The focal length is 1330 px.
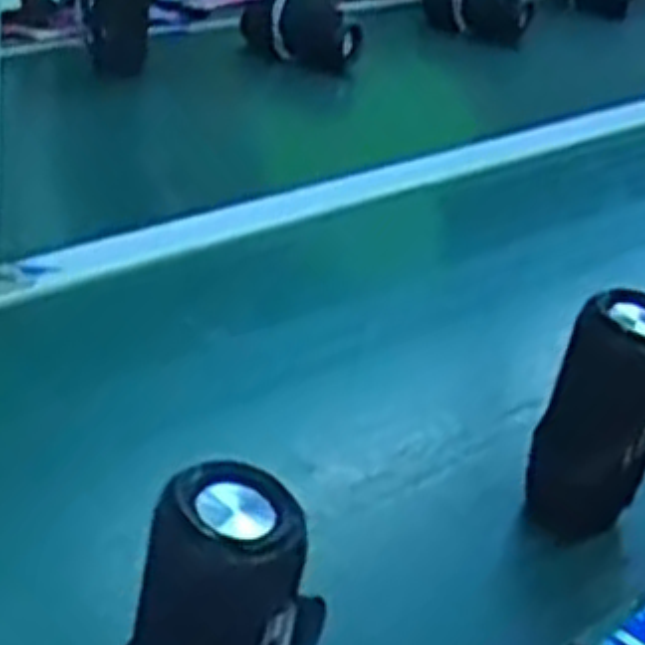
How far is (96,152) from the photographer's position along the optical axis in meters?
1.567

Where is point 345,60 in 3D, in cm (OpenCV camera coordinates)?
(2.6, -29.8, 151.1)

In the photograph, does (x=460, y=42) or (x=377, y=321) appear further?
(x=460, y=42)

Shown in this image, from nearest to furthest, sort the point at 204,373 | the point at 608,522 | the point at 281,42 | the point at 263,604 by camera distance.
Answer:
the point at 263,604 → the point at 608,522 → the point at 204,373 → the point at 281,42

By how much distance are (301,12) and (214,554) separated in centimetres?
104.7

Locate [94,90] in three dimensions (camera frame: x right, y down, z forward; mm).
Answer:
(-265, -270, 1528)

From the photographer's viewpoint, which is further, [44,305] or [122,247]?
[122,247]

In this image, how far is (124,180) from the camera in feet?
5.207

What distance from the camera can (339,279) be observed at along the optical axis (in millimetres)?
1108

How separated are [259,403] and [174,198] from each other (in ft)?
2.419

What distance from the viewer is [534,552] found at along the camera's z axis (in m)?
0.803

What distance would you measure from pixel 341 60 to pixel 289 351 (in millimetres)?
618

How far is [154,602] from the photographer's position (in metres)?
0.552

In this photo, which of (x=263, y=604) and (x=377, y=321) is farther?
(x=377, y=321)

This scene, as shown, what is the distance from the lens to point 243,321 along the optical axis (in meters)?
0.983

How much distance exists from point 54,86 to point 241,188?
0.836ft

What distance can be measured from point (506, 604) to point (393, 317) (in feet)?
1.221

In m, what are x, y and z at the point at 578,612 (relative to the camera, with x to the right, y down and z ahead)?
(0.140, 0.159, 0.743)

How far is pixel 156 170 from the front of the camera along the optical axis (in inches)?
62.53

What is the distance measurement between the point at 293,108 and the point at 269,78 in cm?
4.6

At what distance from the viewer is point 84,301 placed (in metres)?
0.944

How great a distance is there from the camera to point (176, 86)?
153.9 cm

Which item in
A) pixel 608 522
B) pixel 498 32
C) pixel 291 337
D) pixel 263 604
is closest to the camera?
pixel 263 604
